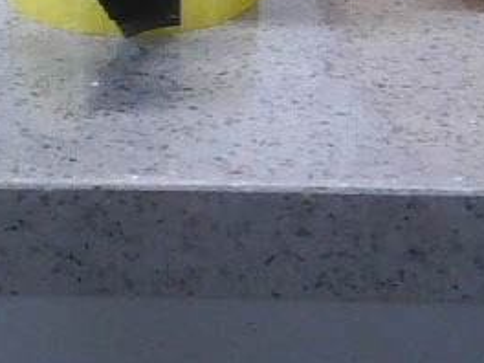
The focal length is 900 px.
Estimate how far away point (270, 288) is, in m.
0.262
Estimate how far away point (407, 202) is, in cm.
25.0
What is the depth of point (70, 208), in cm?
25.3
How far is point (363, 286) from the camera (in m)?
0.261
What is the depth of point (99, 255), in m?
0.259
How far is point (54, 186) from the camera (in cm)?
25.2
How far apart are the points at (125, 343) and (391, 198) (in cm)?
10.4
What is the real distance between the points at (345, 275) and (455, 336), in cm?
6.1
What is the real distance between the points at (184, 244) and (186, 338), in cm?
5.4
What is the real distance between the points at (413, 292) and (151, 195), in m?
0.082
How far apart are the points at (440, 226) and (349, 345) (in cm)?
6.5
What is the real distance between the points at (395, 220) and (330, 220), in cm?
1.8
